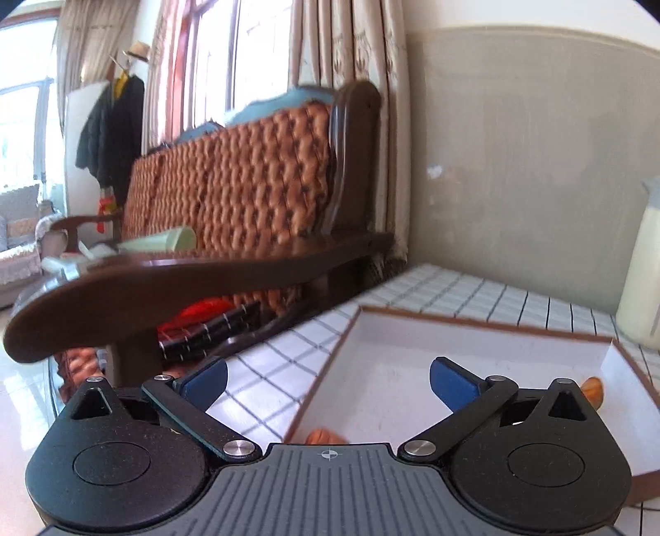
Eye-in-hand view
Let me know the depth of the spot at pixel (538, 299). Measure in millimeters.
It's roughly 466 millimeters from the lens.
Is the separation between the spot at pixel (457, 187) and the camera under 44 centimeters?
No.
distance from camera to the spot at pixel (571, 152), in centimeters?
40.1 centimeters, roughly.
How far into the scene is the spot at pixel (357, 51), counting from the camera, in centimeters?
Looks like 56.1 centimeters.
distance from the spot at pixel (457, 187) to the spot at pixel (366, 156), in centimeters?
approx 20.0 centimeters
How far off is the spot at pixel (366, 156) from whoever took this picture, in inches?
Roughly 23.3 inches from the viewpoint.
